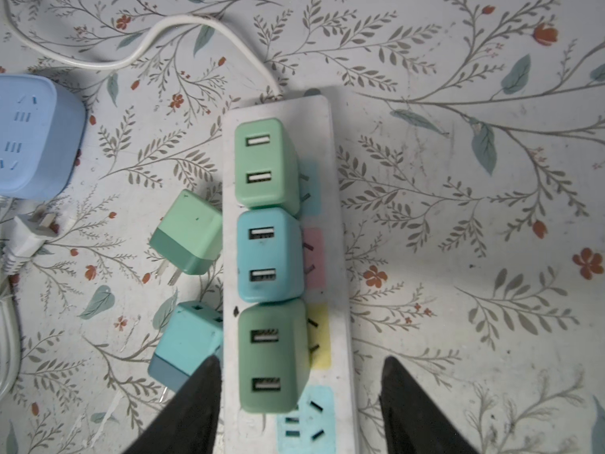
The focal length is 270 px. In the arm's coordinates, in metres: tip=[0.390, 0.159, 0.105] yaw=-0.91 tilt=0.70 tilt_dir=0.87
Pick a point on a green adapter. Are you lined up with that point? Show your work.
Green adapter: at (274, 354)
Going straight down, the gripper lands at: (312, 345)
Gap right in the picture ≈ -0.014 m
Gap up in the picture ≈ 0.000 m
Picture right, in the arm's axes = (cos(yaw), sin(yaw)) = (cos(-0.91), sin(-0.91)) = (0.614, -0.790)
Picture up, in the arm's axes = (-sin(yaw), cos(yaw)) = (0.790, 0.614)
Move = gap right × picture right + gap up × picture up = -0.014 × (0.614, -0.790) + 0.000 × (0.790, 0.614) = (-0.009, 0.011) m
Goal = tip + move = (0.390, 0.159) + (-0.009, 0.011) = (0.381, 0.170) m
Length of the move = √((-0.009)² + 0.011²) = 0.014 m
Lined up (within 0.02 m)? 0.014 < 0.02, so yes
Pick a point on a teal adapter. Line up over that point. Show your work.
Teal adapter: at (268, 245)
Going straight down, the gripper lands at: (312, 345)
Gap right in the picture ≈ -0.017 m
Gap up in the picture ≈ 0.043 m
Picture right, in the arm's axes = (cos(yaw), sin(yaw)) = (cos(-0.91), sin(-0.91)) = (0.614, -0.790)
Picture up, in the arm's axes = (-sin(yaw), cos(yaw)) = (0.790, 0.614)
Move = gap right × picture right + gap up × picture up = -0.017 × (0.614, -0.790) + 0.043 × (0.790, 0.614) = (0.024, 0.040) m
Goal = tip + move = (0.390, 0.159) + (0.024, 0.040) = (0.414, 0.199) m
Length of the move = √(0.024² + 0.040²) = 0.047 m
Lined up before moving (within 0.02 m)? 0.047 ≥ 0.02, so no
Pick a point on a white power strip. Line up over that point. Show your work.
White power strip: at (258, 442)
Going straight down, the gripper lands at: (312, 345)
Gap right in the picture ≈ -0.035 m
Gap up in the picture ≈ -0.055 m
Picture right, in the arm's axes = (cos(yaw), sin(yaw)) = (cos(-0.91), sin(-0.91)) = (0.614, -0.790)
Picture up, in the arm's axes = (-sin(yaw), cos(yaw)) = (0.790, 0.614)
Move = gap right × picture right + gap up × picture up = -0.035 × (0.614, -0.790) + (-0.055) × (0.790, 0.614) = (-0.065, -0.006) m
Goal = tip + move = (0.390, 0.159) + (-0.065, -0.006) = (0.325, 0.153) m
Length of the move = √((-0.065)² + (-0.006)²) = 0.065 m
Lined up before moving (within 0.02 m)? 0.065 ≥ 0.02, so no
